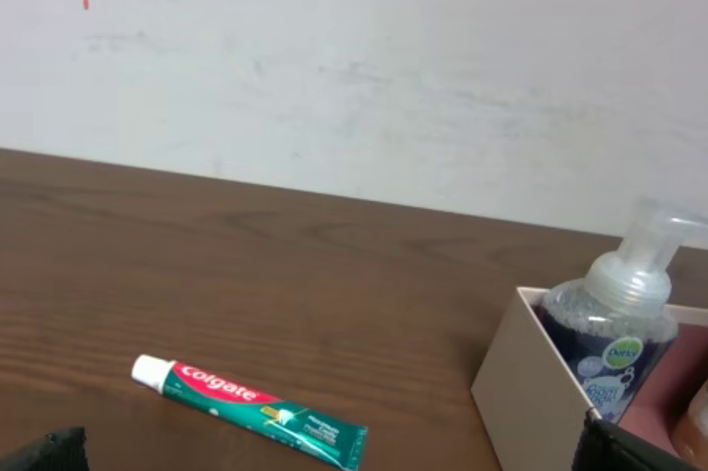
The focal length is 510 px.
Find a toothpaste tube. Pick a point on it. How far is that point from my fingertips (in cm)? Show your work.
Where the fingertips would meet: at (317, 449), depth ~ 9.5 cm
Toothpaste tube: at (327, 438), depth ~ 29.3 cm
Forward = object depth - fingertip depth = 29.3 - 9.5 = 19.8 cm
Right of the fingertips ~ 0.4 cm
Down from the fingertips ~ 6.4 cm
Distance = sqrt(forward**2 + right**2 + down**2) = sqrt(19.8**2 + 0.4**2 + 6.4**2) = 20.8 cm
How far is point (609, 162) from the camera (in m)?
0.613
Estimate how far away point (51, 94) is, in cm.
54.4
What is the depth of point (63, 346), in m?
0.332
